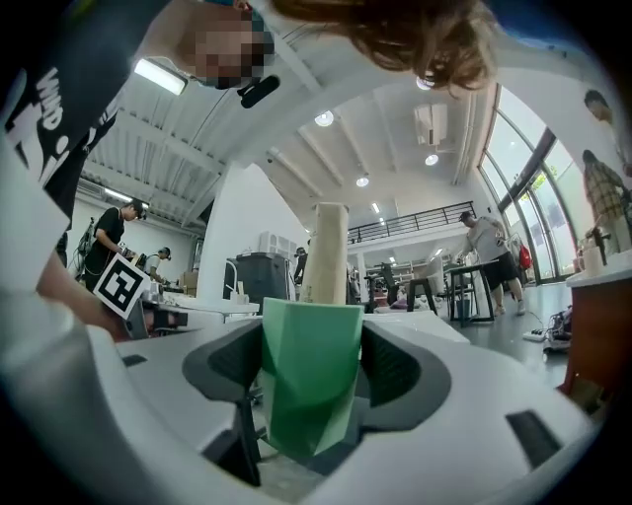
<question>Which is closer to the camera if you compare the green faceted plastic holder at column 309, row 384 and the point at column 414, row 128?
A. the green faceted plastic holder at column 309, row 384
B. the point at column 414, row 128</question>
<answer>A. the green faceted plastic holder at column 309, row 384</answer>
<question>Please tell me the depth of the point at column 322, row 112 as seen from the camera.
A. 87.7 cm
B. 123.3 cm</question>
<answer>B. 123.3 cm</answer>
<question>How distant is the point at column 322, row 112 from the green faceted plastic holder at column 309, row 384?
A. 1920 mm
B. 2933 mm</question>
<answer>A. 1920 mm</answer>
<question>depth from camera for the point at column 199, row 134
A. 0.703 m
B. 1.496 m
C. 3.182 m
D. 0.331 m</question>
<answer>B. 1.496 m</answer>
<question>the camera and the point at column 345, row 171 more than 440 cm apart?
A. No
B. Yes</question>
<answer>B. Yes</answer>
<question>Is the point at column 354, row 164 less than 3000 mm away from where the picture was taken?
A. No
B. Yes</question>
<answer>A. No</answer>
